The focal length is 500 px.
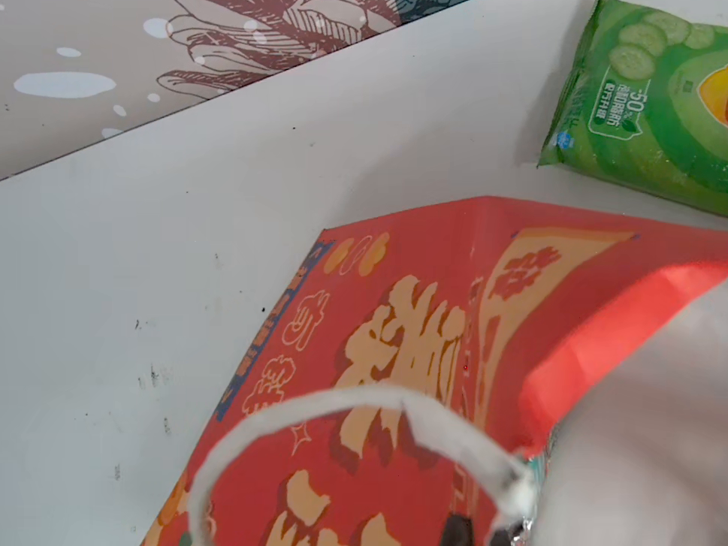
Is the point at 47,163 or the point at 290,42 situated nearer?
the point at 290,42

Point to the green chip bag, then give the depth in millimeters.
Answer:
(714,120), 305 millimeters

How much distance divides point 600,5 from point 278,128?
0.961 feet

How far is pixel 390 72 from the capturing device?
449 mm

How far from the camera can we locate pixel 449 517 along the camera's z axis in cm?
9.5

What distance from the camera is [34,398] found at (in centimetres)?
43.5

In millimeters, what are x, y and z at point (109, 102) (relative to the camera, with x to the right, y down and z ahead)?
(-213, -140, 493)

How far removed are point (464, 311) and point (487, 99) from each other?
0.34 m

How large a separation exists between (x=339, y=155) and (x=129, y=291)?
190 millimetres

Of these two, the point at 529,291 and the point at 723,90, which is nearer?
the point at 529,291

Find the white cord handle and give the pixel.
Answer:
(317, 407)

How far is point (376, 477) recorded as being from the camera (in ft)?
0.43

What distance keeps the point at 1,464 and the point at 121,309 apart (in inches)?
4.72

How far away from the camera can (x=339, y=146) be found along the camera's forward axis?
0.44m

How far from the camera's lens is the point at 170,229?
0.45m

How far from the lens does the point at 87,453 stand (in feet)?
1.34

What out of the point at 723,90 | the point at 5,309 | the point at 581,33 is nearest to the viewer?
the point at 723,90

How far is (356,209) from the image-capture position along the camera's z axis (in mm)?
416

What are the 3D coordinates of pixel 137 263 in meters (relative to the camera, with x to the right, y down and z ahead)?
(-0.172, -0.009, 0.452)
